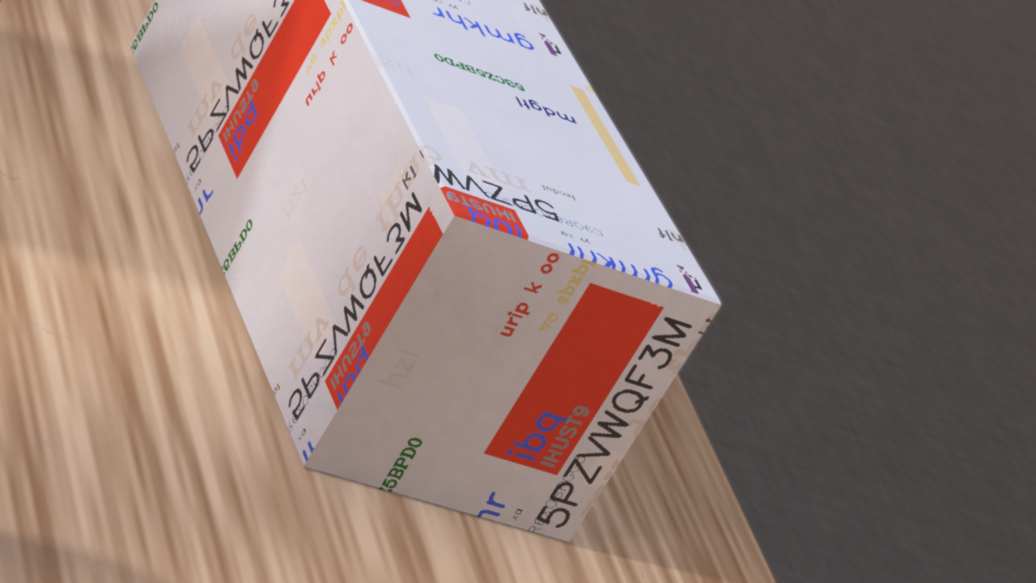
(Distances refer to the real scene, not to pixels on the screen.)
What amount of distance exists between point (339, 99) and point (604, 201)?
67mm

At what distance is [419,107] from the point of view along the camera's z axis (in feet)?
2.673

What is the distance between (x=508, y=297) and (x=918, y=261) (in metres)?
2.505

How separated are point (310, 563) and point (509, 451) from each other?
0.068m

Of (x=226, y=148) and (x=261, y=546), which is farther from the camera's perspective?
(x=226, y=148)

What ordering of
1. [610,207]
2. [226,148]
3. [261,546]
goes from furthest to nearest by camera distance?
[226,148]
[610,207]
[261,546]

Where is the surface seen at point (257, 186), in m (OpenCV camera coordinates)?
(-0.062, -0.025, 0.860)

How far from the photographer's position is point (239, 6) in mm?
897

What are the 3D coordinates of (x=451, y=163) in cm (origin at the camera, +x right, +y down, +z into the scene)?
(-1.5, -2.8, 79.6)

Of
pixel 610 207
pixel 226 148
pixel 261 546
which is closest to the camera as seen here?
pixel 261 546

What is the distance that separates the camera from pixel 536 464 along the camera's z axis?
821mm

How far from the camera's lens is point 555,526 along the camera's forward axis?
2.735 ft

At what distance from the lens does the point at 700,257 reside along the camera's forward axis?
2.999 m

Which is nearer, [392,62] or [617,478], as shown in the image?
[392,62]

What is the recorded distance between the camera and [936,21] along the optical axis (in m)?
3.955

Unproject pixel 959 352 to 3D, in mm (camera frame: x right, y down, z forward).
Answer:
(386, 53, 3126)

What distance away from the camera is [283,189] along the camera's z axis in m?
0.848

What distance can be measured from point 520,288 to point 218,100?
0.440 ft

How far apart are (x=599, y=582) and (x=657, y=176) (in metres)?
2.285

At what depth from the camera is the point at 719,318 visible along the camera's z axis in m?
2.908

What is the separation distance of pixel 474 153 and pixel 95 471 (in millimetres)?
119

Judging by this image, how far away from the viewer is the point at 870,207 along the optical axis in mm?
3324

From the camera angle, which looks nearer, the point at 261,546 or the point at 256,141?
the point at 261,546
